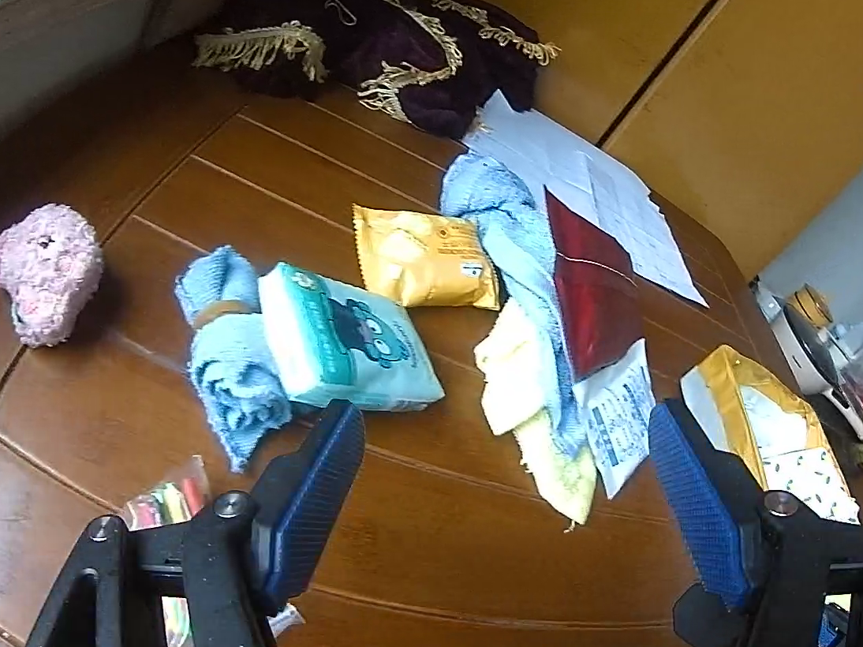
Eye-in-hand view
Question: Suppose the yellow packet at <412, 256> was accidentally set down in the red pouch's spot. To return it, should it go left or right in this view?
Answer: left

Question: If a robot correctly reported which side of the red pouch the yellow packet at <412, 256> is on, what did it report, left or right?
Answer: left

